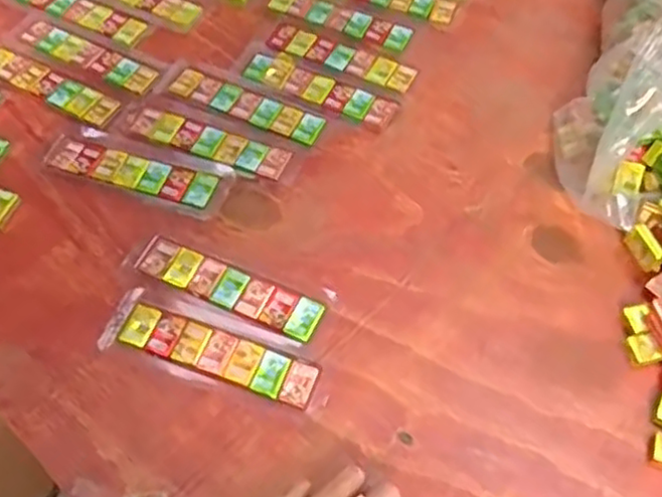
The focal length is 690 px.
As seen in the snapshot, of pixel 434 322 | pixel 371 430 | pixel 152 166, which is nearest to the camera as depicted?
pixel 371 430

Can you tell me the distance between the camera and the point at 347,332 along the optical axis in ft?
1.371

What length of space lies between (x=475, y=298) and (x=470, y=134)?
130 mm

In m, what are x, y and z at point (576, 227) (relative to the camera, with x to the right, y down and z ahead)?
(0.163, -0.014, 0.459)

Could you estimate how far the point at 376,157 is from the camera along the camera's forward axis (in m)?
0.488

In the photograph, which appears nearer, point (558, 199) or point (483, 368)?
point (483, 368)

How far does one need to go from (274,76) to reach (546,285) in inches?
9.85

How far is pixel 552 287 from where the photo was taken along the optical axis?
0.437 m

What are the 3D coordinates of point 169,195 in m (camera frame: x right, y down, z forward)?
(-0.109, -0.036, 0.465)

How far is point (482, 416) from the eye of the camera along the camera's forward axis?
0.392 m

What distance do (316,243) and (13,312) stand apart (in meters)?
0.194

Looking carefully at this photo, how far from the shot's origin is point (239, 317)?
1.373 ft

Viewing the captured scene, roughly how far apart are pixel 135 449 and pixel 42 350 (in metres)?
0.084

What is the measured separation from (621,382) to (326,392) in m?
0.172

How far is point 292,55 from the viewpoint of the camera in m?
0.532

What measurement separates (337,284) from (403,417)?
9.4 centimetres

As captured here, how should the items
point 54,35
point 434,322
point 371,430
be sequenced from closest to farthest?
point 371,430
point 434,322
point 54,35

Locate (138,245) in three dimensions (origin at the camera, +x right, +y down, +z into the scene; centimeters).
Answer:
(-12.3, -0.2, 44.2)

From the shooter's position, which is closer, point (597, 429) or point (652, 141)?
point (597, 429)

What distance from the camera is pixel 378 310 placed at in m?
0.429

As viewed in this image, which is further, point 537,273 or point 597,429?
point 537,273

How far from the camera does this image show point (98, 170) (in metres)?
0.473

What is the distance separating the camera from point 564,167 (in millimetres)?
477
